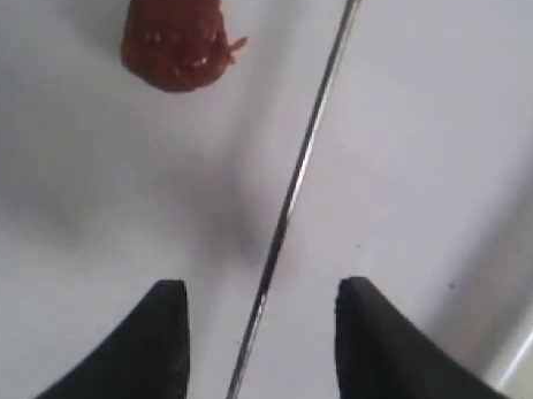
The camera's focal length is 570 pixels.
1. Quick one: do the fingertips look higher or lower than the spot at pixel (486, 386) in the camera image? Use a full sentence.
In the camera image, the fingertips appear higher than the spot at pixel (486, 386).
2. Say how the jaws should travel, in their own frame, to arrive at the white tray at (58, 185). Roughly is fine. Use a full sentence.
In the end effector's own frame, reaching the white tray at (58, 185) takes a move of 5 cm to the left, 2 cm up and 3 cm forward.
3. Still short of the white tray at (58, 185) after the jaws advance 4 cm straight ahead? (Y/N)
N.
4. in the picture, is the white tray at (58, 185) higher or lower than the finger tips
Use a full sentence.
The white tray at (58, 185) is higher in the picture.
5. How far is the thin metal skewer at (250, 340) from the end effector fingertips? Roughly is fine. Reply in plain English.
Straight-line range from the fingertips to the thin metal skewer at (250, 340): 2 cm.
